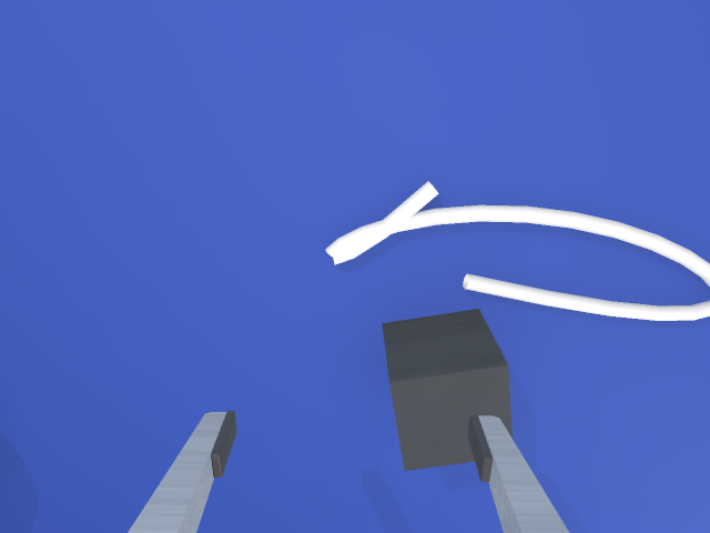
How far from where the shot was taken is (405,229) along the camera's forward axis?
199 mm

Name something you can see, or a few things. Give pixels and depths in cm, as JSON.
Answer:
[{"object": "cube", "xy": [444, 384], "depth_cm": 18.2}]

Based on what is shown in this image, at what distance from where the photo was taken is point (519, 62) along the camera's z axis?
18.0 centimetres

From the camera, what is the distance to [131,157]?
19.2 cm

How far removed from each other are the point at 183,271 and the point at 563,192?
0.163m

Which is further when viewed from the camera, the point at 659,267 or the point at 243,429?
the point at 243,429

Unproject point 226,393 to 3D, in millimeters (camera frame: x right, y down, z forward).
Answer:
(-62, 62, 237)

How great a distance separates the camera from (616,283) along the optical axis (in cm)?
21.6

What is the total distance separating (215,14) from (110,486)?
238 millimetres

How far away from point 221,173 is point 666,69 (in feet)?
0.569

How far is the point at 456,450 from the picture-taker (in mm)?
195

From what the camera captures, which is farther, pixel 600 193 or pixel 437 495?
pixel 437 495

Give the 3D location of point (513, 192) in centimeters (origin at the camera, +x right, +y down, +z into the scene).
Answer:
(6.5, -3.0, 19.9)

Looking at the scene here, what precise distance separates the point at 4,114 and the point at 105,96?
1.58 inches

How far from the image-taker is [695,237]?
0.682 feet

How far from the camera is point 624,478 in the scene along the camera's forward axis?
26.1 centimetres

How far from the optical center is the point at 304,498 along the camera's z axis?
264 millimetres

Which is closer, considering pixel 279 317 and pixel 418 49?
pixel 418 49
